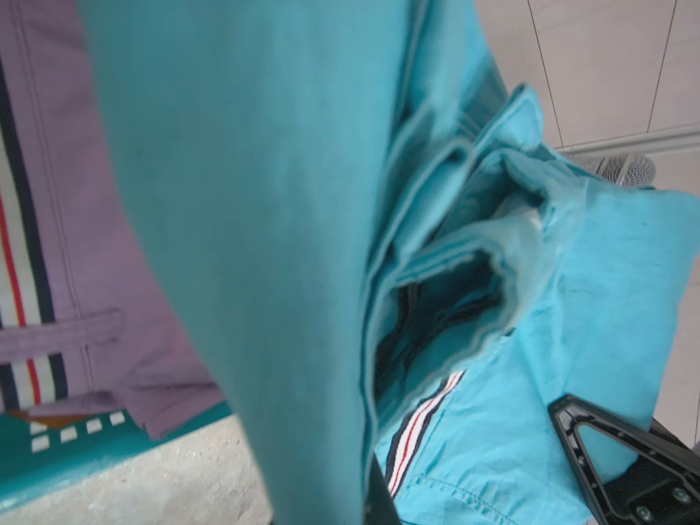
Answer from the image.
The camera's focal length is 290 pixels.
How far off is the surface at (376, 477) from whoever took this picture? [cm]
About 7.0 cm.
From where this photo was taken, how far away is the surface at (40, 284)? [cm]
About 11.9 cm.
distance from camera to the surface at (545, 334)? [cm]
About 18.5 cm.
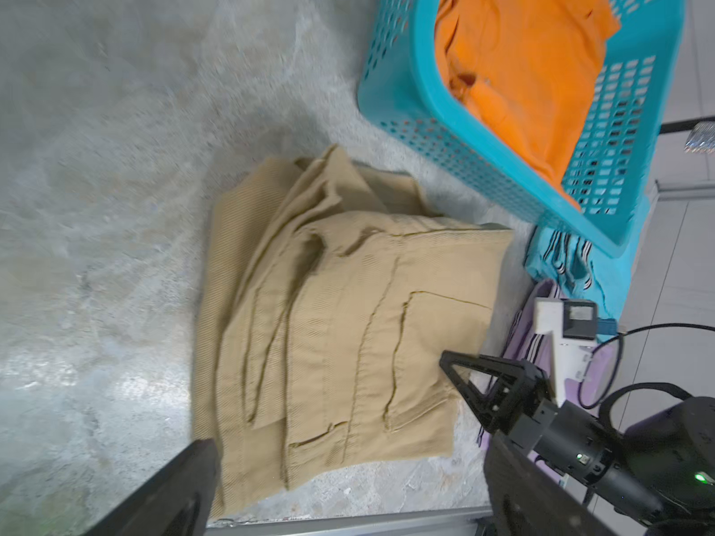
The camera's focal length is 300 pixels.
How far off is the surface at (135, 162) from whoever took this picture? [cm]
About 16.6 cm.
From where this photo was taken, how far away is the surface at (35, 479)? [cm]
About 16.0 cm.
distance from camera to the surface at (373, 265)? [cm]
About 23.4 cm.
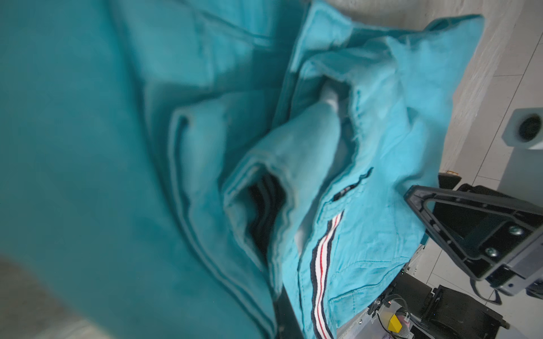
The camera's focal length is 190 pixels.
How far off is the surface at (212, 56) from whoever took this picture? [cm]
About 5.8 cm.
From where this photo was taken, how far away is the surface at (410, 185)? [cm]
About 17.6 cm.
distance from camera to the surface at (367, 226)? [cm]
About 17.5 cm.
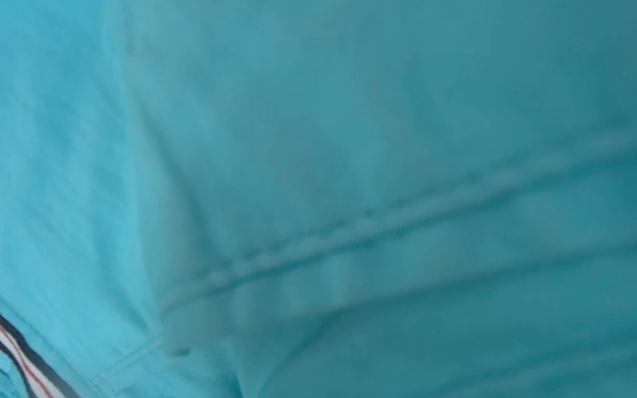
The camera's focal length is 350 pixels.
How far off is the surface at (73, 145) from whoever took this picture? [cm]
About 10.0 cm.
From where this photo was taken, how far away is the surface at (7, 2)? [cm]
About 10.4 cm.
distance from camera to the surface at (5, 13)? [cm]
About 10.5 cm.
